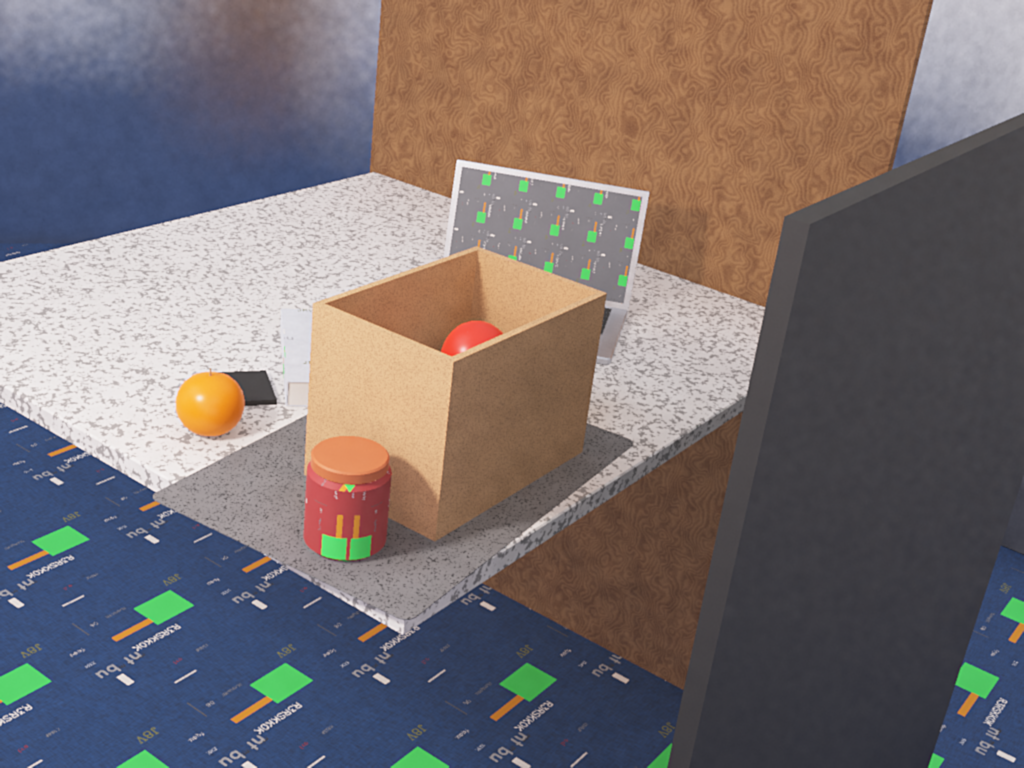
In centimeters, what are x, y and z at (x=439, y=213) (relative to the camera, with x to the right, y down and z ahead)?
(-13.8, -32.5, 245.9)

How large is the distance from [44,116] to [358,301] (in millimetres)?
3048

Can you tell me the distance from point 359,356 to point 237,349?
0.461 m

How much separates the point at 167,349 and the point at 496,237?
581 mm

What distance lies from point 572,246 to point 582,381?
0.541m

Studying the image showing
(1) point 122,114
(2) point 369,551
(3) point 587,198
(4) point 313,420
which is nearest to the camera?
(2) point 369,551

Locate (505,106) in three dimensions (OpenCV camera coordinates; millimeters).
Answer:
(-12, -518, 2405)

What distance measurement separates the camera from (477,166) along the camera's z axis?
2083 millimetres

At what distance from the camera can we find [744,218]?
7.140 feet

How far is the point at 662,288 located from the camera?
222.9 cm

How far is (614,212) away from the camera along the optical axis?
2.060m

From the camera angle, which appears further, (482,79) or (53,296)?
(482,79)

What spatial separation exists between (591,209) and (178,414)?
2.618 feet

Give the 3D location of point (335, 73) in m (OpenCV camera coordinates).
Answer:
(-0.594, -1.045, 4.338)

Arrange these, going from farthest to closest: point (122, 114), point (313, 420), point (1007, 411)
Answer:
point (122, 114), point (1007, 411), point (313, 420)

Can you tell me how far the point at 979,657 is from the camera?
9.082 ft

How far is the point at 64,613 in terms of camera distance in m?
2.553

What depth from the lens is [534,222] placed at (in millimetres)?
2085

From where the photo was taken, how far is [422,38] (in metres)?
2.476

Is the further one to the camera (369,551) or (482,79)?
(482,79)

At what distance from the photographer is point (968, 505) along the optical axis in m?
1.749

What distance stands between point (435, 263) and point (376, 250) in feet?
2.206
